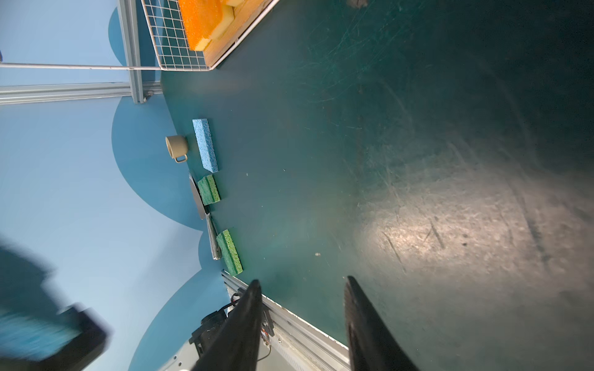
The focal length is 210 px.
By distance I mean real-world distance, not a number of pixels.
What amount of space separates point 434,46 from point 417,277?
161mm

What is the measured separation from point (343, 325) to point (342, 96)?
0.874 ft

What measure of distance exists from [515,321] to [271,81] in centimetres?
28.5

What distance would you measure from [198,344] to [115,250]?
44.3cm

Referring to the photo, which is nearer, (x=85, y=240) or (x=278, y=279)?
(x=278, y=279)

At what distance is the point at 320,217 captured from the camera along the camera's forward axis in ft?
0.829

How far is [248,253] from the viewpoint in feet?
1.649

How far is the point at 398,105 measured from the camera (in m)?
0.151

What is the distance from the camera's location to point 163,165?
0.792 m

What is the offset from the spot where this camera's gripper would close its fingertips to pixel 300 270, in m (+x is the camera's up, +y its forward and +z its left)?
(-0.089, 0.230, -0.004)

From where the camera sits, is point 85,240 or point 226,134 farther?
point 85,240

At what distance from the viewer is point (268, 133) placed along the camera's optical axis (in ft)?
0.958

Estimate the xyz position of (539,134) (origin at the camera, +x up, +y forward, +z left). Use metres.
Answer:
(0.018, 0.103, -0.120)

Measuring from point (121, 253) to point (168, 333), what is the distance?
30.5 cm

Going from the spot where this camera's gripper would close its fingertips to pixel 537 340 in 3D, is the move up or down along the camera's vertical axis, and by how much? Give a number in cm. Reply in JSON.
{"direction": "down", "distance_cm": 4.2}

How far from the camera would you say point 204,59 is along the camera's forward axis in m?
0.363

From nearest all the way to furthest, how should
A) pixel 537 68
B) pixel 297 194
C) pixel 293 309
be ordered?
1. pixel 537 68
2. pixel 297 194
3. pixel 293 309

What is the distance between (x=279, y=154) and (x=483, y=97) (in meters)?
0.211

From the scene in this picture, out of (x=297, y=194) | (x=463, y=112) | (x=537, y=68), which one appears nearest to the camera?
(x=537, y=68)

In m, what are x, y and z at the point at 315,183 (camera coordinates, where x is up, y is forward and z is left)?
(-0.010, 0.243, -0.021)

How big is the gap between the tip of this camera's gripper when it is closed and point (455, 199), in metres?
0.118

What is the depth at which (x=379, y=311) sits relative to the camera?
21.7 centimetres

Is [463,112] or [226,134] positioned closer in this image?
[463,112]

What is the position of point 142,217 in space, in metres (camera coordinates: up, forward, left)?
(-0.143, 0.735, 0.548)

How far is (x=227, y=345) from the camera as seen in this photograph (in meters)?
0.061

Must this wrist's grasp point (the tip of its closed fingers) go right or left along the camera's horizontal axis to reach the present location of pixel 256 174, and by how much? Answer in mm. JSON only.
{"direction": "left", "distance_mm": 69}

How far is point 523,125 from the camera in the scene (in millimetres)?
106
